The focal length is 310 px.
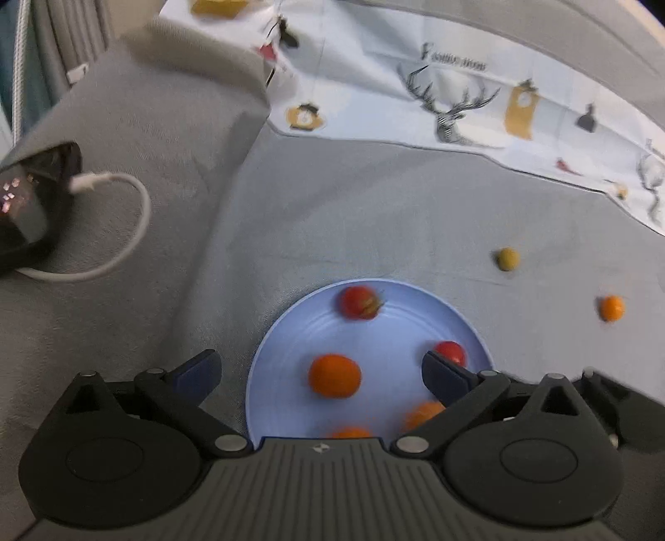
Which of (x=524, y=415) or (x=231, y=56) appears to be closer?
(x=524, y=415)

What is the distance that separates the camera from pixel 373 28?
35.2 centimetres

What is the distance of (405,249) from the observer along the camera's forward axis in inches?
12.05

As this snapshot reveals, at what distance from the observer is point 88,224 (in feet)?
0.376

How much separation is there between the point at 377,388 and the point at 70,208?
23.1 cm

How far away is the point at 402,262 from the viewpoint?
29.8cm

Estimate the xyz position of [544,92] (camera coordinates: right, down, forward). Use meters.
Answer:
(0.400, -0.337, 0.379)

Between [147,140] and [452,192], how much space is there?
1.100 ft

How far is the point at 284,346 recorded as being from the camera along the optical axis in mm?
225

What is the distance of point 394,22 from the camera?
33.9 centimetres

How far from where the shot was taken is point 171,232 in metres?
0.176

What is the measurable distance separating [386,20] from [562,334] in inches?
19.20

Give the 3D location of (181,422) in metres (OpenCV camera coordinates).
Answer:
(-0.036, 0.036, 0.065)

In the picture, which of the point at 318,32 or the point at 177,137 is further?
the point at 318,32

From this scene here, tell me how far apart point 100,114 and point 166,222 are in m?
0.098

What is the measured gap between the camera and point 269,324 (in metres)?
0.250

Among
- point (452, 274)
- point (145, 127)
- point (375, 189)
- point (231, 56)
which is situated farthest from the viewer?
point (375, 189)

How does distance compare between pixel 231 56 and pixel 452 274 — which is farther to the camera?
pixel 452 274

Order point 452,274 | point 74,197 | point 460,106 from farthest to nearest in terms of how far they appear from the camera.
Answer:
point 460,106 → point 452,274 → point 74,197

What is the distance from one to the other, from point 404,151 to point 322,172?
0.122 metres

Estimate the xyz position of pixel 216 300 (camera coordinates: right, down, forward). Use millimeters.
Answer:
(-93, 19, 255)

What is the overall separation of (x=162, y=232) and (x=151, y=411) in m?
0.123

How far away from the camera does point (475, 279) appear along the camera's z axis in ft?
0.977
